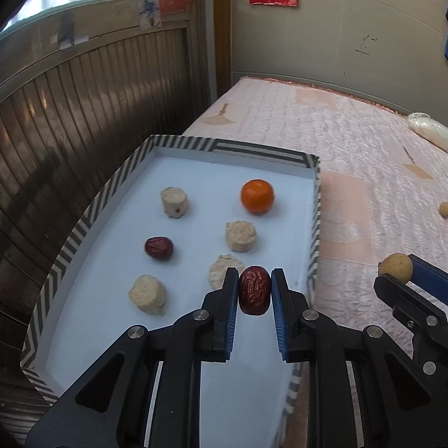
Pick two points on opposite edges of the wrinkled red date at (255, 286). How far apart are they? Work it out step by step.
True span: about 2.8 cm
Edges: (255, 265), (255, 315)
Span in pixels = 315 - 265 = 50 px
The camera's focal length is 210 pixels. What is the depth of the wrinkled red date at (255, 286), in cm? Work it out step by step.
Distance from the camera = focal length * true span / span in pixels = 210 * 2.8 / 50 = 11.8 cm
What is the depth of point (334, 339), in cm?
6.4
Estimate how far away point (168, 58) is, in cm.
37.3
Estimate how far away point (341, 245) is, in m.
0.200
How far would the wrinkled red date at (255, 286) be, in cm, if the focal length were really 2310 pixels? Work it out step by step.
Distance from the camera = focal length * true span / span in pixels = 2310 * 2.8 / 50 = 129.4 cm
